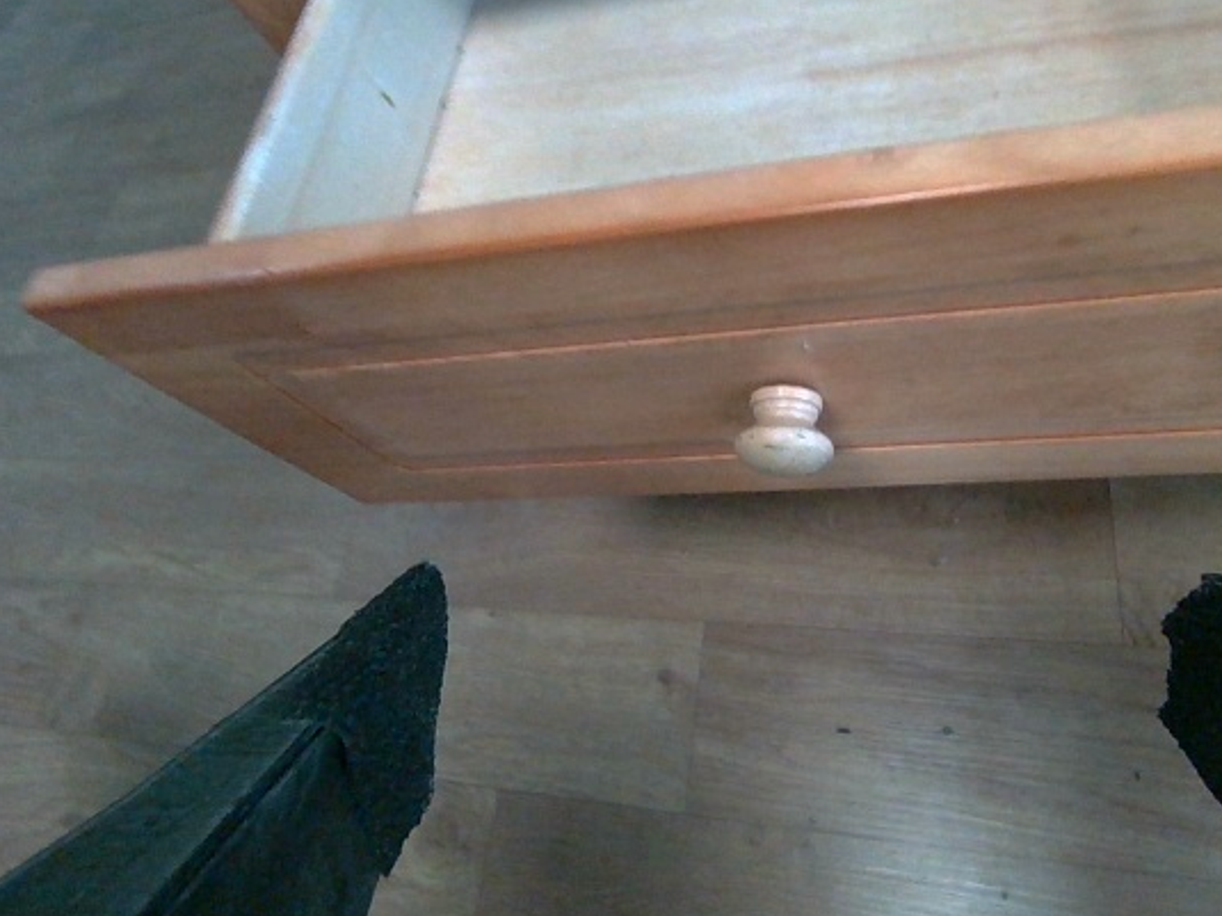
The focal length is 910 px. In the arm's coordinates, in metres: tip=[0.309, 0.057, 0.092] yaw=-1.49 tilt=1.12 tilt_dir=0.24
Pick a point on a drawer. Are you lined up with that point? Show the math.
Drawer: at (1033, 147)
Spot straight below the gripper: (1004, 887)
Gap right in the image ≈ 0.039 m
Gap up in the image ≈ 0.087 m
Image right, in the arm's axes = (cos(yaw), sin(yaw)) = (cos(-1.49), sin(-1.49)) = (0.081, -0.997)
Image up, in the arm's axes = (-sin(yaw), cos(yaw)) = (0.997, 0.081)
Move = gap right · image right + gap up · image up = 0.039 · (0.081, -0.997) + 0.087 · (0.997, 0.081) = (0.090, -0.032) m
New position = tip + move = (0.309, 0.057) + (0.090, -0.032) = (0.399, 0.025) m
Distance to move = √(0.090² + (-0.032)²) = 0.096 m
Lined up (within 0.02 m)? 0.096 ≥ 0.02, so no
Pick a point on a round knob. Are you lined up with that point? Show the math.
Round knob: at (780, 444)
Spot straight below the gripper: (1004, 887)
Gap right in the image ≈ -0.023 m
Gap up in the image ≈ 0.071 m
Image right, in the arm's axes = (cos(yaw), sin(yaw)) = (cos(-1.49), sin(-1.49)) = (0.081, -0.997)
Image up, in the arm's axes = (-sin(yaw), cos(yaw)) = (0.997, 0.081)
Move = gap right · image right + gap up · image up = -0.023 · (0.081, -0.997) + 0.071 · (0.997, 0.081) = (0.069, 0.029) m
New position = tip + move = (0.309, 0.057) + (0.069, 0.029) = (0.378, 0.086) m
Distance to move = √(0.069² + 0.029²) = 0.075 m
Lined up (within 0.02 m)? 0.075 ≥ 0.02, so no
